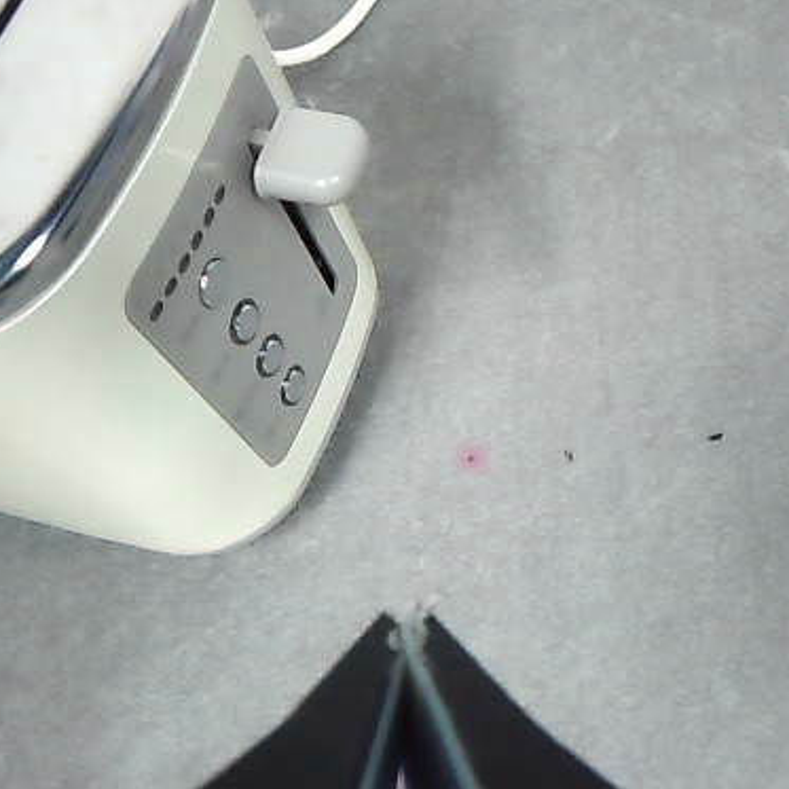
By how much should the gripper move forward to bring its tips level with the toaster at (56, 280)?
About 0.101 m.

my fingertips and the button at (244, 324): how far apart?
0.169 m, roughly.

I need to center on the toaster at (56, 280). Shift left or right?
Confirmed: left.

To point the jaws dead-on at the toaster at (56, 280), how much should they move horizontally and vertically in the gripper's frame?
The gripper should go 0.083 m to the left and 0.029 m up.

